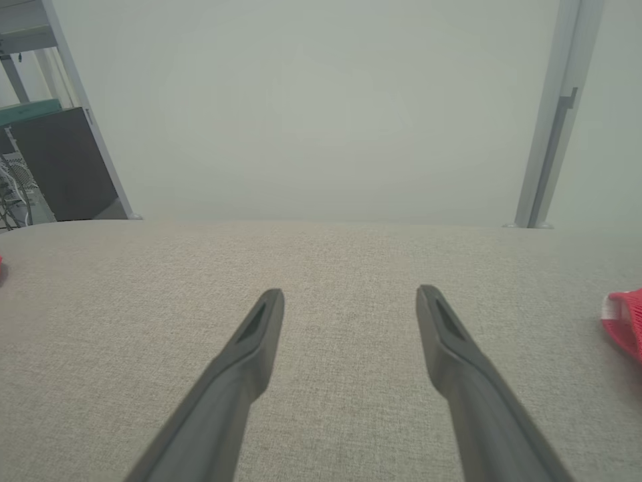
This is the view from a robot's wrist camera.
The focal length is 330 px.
distance camera to the surface at (410, 250):
36 centimeters
the surface at (312, 406) depth from viewpoint:
21 centimeters
sensor-to-surface at (587, 38) distance:
48 centimeters
the surface at (563, 144) distance to camera:
56 centimeters
the surface at (444, 463) z-depth:
17 centimeters
more distant of the surface at (5, 205) / the surface at (67, 35):
the surface at (5, 205)
